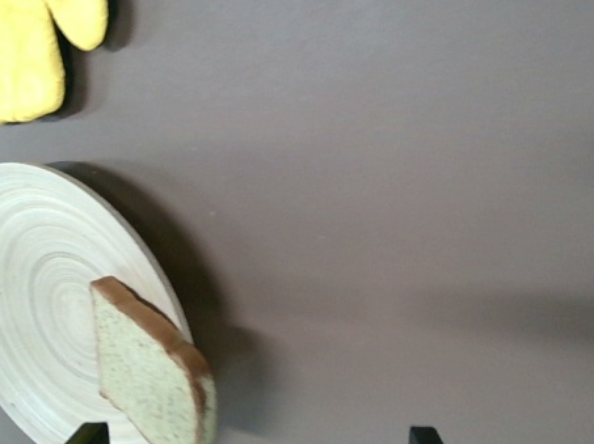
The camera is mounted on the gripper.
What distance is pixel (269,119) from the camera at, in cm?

33.0 centimeters.

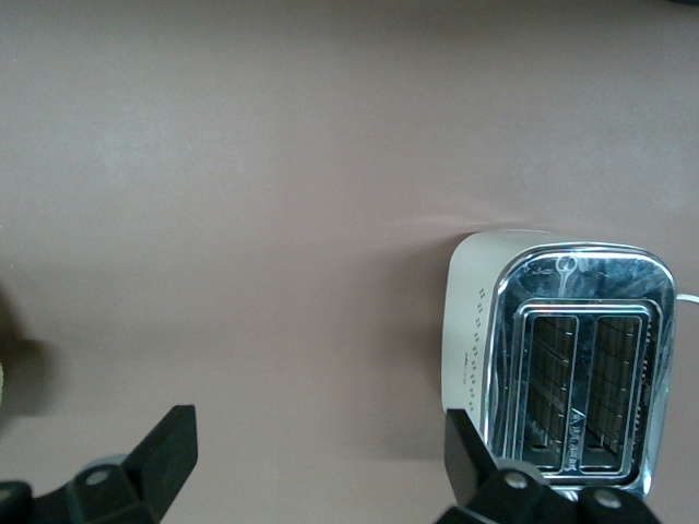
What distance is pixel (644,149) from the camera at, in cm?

49.3 centimeters.

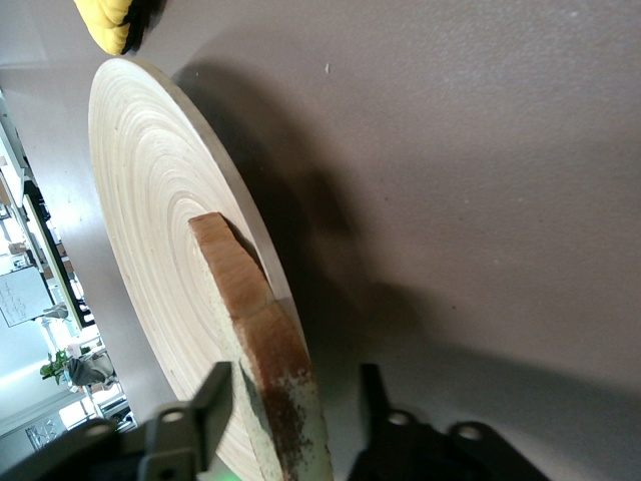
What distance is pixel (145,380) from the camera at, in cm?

77.6 centimeters.

